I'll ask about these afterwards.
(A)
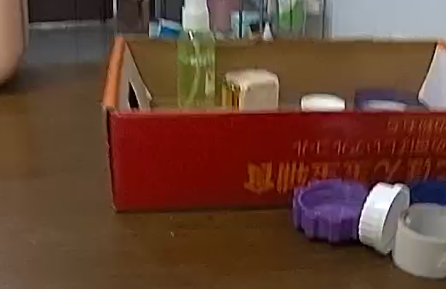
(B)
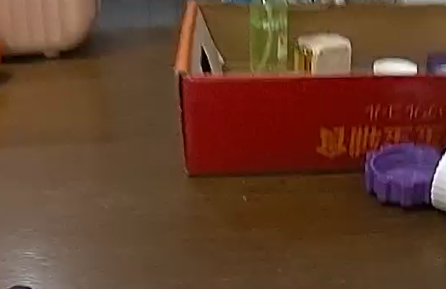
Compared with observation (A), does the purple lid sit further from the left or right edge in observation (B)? Left
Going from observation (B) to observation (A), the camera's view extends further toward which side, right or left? Right
